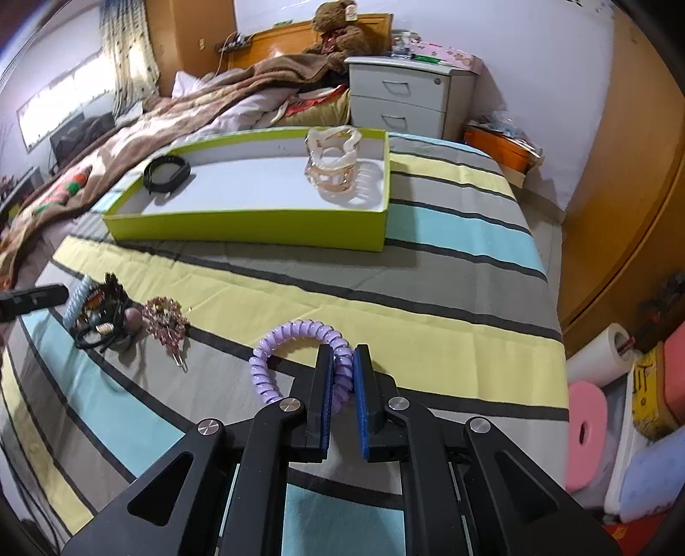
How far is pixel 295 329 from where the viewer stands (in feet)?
0.441

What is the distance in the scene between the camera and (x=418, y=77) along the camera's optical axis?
64.0 centimetres

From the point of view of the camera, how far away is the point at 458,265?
0.164m

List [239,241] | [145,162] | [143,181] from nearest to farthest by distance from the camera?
[239,241] < [143,181] < [145,162]

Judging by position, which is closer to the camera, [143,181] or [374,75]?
[143,181]

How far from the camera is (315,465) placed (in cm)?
9.8

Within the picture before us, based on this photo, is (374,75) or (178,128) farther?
(374,75)

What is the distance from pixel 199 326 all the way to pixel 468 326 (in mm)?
159

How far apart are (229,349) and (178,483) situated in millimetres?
92

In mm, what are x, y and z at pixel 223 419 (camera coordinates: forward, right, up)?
(111, -59, -66)

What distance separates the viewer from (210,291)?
0.159 metres

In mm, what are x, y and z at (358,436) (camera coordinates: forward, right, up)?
(106, 8, -68)

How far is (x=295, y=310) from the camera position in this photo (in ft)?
0.487

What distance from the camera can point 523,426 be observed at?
98 millimetres

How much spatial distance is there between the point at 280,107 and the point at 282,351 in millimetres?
928

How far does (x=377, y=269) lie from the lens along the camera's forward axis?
0.541ft

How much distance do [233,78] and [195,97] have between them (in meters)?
0.231

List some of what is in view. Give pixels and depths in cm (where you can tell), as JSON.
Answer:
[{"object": "purple coil hair tie", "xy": [299, 355]}, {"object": "green box", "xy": [256, 225], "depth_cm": 16.6}]
